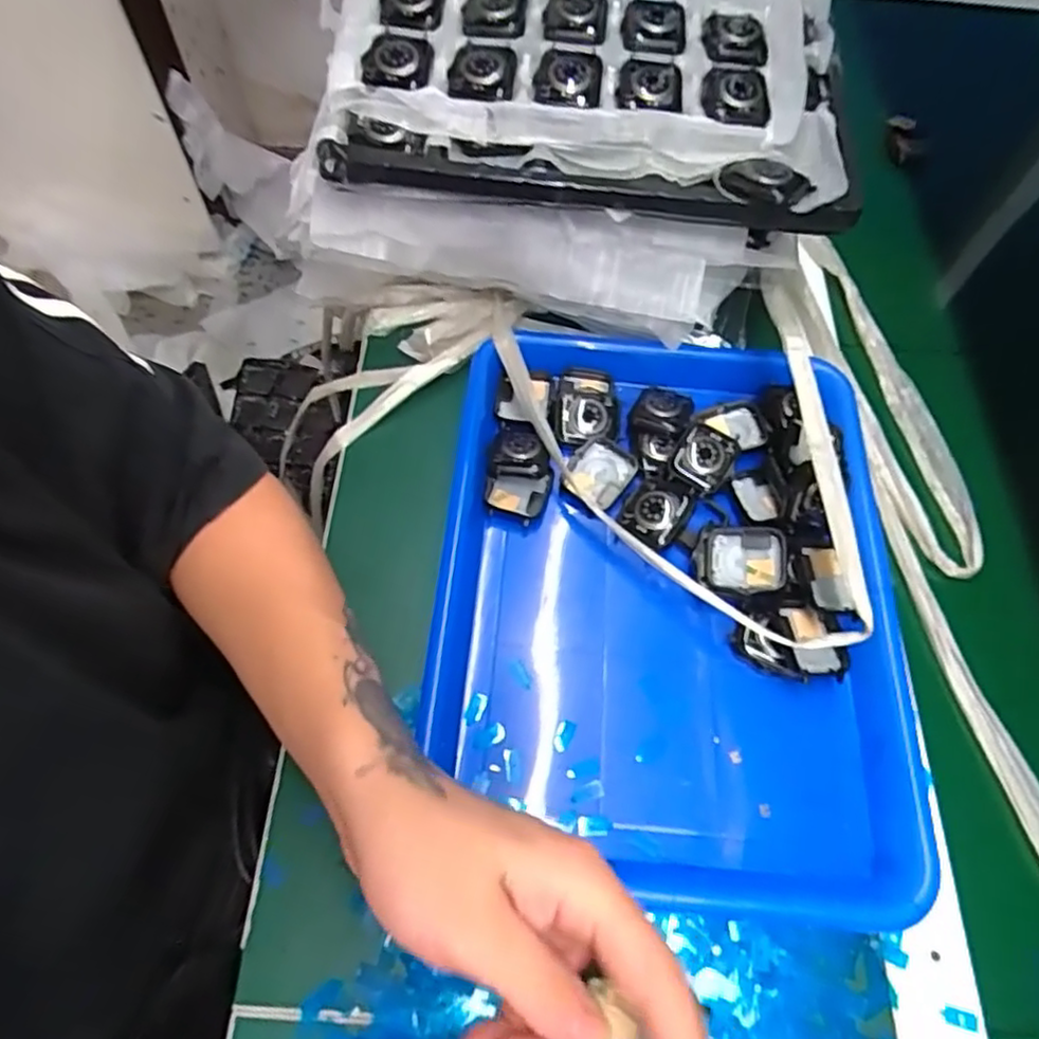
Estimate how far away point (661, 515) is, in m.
0.415
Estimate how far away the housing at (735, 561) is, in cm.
40.1
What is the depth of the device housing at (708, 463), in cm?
43.4
